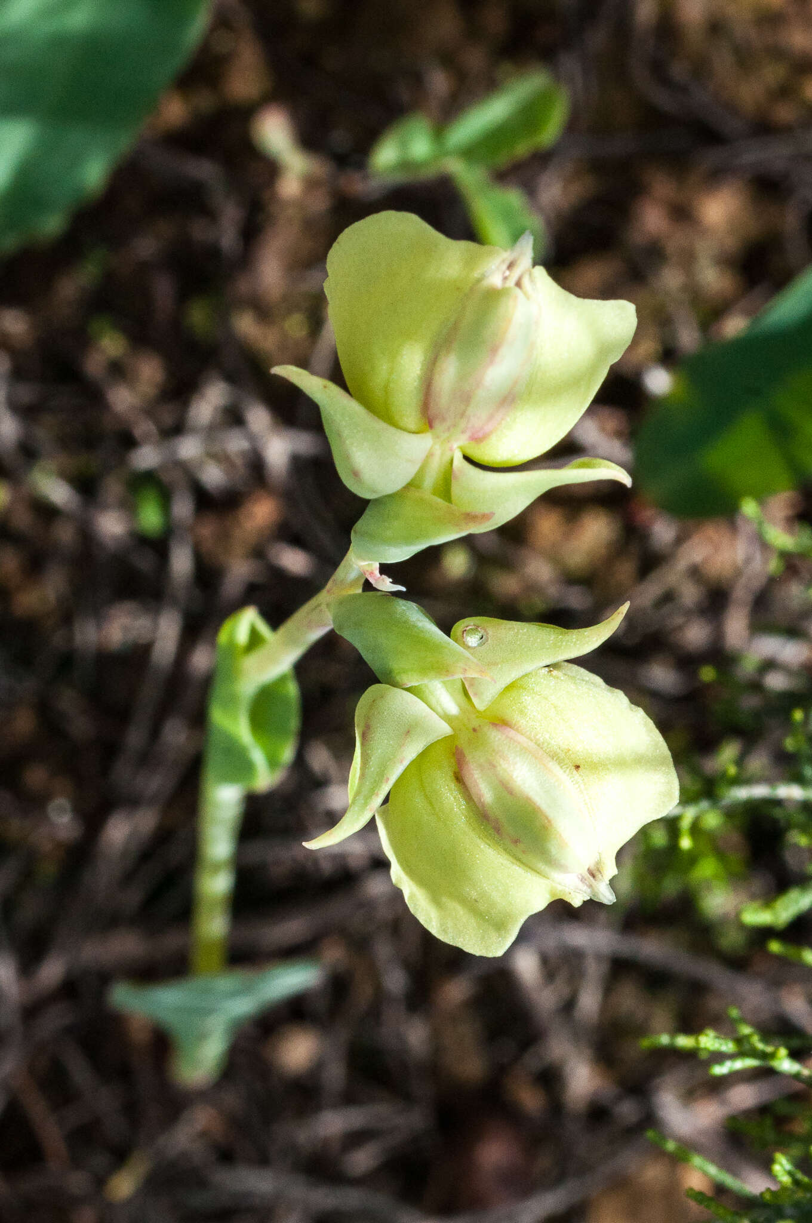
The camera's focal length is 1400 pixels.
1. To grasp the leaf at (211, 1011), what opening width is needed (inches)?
0.3 inches.
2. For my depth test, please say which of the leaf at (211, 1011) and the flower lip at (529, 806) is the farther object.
The leaf.
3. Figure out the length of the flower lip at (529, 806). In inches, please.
0.5 inches.
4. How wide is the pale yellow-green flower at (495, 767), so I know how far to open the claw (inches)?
0.8 inches.
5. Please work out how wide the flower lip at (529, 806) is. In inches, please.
0.2 inches.
